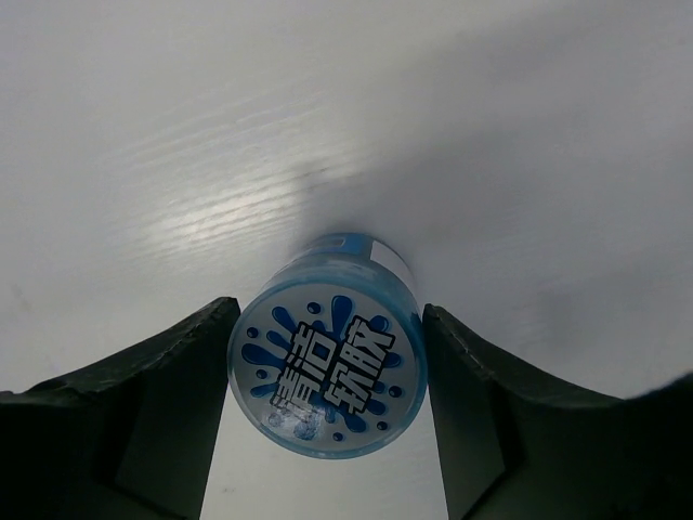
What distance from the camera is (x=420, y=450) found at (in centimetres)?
22.5

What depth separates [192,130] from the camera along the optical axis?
192 millimetres

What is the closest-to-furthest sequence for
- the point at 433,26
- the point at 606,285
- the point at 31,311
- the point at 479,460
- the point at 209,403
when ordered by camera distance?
the point at 479,460 < the point at 209,403 < the point at 433,26 < the point at 606,285 < the point at 31,311

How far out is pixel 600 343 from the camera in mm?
203

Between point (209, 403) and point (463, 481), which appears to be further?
point (209, 403)

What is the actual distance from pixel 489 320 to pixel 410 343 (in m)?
0.09

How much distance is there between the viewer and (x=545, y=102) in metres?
0.18

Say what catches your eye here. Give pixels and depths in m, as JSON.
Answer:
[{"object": "round blue-white patterned tape roll", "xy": [327, 363], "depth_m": 0.129}]

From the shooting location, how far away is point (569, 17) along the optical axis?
17.0 centimetres

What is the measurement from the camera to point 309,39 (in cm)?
17.9

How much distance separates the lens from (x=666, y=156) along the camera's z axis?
180mm

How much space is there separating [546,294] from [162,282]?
0.19 m

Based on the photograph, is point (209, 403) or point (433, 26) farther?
point (433, 26)

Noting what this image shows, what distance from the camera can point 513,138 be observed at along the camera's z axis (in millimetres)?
183

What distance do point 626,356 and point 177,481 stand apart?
204mm

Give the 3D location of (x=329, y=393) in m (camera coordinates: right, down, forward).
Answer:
(-0.005, 0.040, 0.130)

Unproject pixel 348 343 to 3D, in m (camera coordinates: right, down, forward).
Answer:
(0.000, 0.024, 0.127)

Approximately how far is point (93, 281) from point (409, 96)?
0.18 meters
